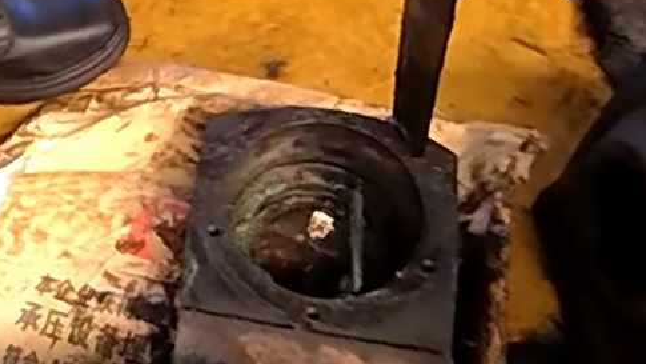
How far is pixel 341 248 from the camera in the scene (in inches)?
22.42

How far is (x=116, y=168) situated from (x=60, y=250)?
0.074 metres

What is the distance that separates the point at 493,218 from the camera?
519 mm

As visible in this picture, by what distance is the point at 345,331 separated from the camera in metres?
0.460

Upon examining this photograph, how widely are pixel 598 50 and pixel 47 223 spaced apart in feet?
1.460

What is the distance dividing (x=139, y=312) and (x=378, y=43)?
304 millimetres

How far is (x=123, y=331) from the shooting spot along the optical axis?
0.508 meters

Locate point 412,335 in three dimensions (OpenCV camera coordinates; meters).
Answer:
(0.045, 0.082, 0.462)

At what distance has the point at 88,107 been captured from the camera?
1.962 feet

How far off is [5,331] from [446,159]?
11.96 inches

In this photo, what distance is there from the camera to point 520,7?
2.274 ft

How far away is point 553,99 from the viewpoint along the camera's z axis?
2.122ft

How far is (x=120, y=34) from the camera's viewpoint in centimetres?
61.5

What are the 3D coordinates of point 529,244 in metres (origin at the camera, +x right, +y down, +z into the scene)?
(0.135, 0.040, 0.589)

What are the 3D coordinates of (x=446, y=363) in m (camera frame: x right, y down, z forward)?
(0.061, 0.094, 0.453)

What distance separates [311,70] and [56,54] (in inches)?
8.14

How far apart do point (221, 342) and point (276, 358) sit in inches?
1.21

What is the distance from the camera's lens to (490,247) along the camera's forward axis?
1.660 ft
